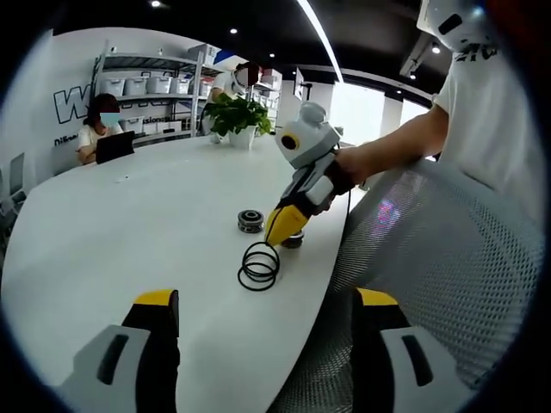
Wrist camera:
Question: How much larger is the depth of pixel (363, 89) than that of pixel (115, 217)? Roughly is fine.
Answer: 400cm.

Question: Estimate how far from the lens pixel (188, 337) is. Roughly is fine.
Answer: 12cm.

Question: How far back from the lens is pixel (189, 343)? Roughly is fine.
Answer: 12cm.

Question: Next, the distance between pixel (189, 343) and pixel (115, 217). Roughly is fine.
Answer: 28cm.

Question: At what distance from the camera does pixel (247, 58) appear? Roughly is fine.
Answer: 324cm.

Question: dist pixel (268, 278) to pixel (188, 337)? Roughly is fine.
Answer: 11cm.

